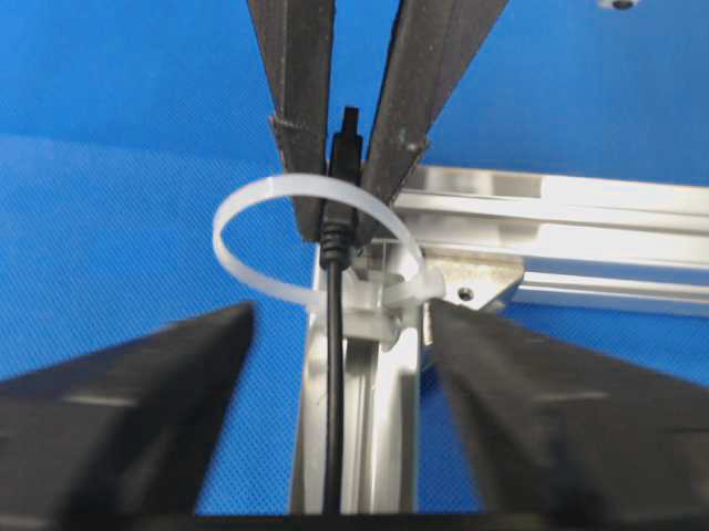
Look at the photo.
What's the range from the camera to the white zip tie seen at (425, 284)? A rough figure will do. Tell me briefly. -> Roughly 0.18 meters.
